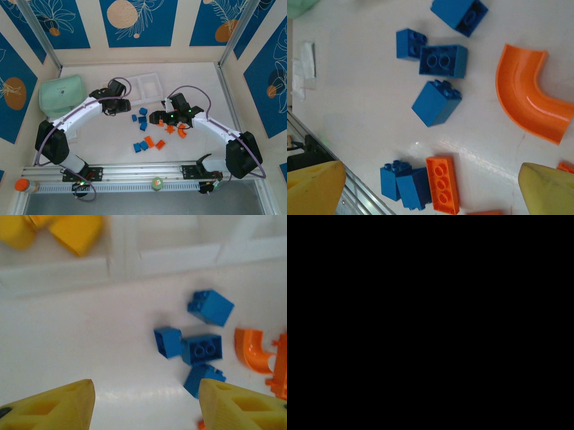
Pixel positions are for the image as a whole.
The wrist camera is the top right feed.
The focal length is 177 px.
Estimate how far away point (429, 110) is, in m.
0.18
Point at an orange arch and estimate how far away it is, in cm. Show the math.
Position in the image: (529, 107)
Edge pixels: (506, 44), (557, 144)
Size in pixels = sqrt((557 - 506)^2 + (144 - 44)^2) = 112 px
True size: about 8.8 cm
Distance = focal length * true size / size in pixels = 177 * 8.8 / 112 = 13.9 cm
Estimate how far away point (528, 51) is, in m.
0.14
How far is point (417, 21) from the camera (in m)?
0.23
